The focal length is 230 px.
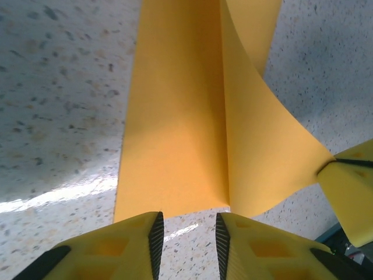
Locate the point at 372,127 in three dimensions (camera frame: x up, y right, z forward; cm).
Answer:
(1.9, 28.6, 34.6)

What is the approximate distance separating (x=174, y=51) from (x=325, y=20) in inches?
6.15

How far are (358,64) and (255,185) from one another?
0.727 ft

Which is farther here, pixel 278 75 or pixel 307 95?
pixel 307 95

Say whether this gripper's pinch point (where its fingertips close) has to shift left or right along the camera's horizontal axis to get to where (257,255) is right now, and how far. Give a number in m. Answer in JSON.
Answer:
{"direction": "right", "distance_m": 0.021}

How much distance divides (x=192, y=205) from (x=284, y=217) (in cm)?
15.1

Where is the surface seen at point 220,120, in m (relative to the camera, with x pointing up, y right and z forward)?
(0.013, 0.023, 0.155)

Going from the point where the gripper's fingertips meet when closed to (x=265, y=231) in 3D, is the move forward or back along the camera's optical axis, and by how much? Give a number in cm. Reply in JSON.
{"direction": "back", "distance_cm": 2.1}

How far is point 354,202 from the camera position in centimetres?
11.1

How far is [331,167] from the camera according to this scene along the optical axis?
0.119 m

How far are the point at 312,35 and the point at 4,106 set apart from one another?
217 millimetres

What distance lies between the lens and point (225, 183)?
0.179 metres

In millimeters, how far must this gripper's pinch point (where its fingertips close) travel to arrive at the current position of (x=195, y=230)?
90

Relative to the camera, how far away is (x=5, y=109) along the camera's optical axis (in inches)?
3.46

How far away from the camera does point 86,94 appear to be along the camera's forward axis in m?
0.103

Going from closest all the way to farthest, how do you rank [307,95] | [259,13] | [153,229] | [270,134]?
1. [153,229]
2. [270,134]
3. [259,13]
4. [307,95]

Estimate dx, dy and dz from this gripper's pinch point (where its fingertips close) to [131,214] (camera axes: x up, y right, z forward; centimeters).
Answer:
(-1.1, -3.4, 4.3)

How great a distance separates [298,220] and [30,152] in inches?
11.86

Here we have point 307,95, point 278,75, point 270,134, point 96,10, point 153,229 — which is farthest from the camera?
point 307,95

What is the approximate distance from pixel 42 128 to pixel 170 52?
7.2 centimetres

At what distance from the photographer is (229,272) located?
66mm

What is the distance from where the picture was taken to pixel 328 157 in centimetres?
11.9

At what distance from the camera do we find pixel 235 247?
63 mm

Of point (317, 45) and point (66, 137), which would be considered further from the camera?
point (317, 45)

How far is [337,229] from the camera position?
1.265ft

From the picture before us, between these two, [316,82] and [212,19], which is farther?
[316,82]

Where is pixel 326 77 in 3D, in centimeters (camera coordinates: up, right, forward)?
(6.1, 13.9, 22.3)
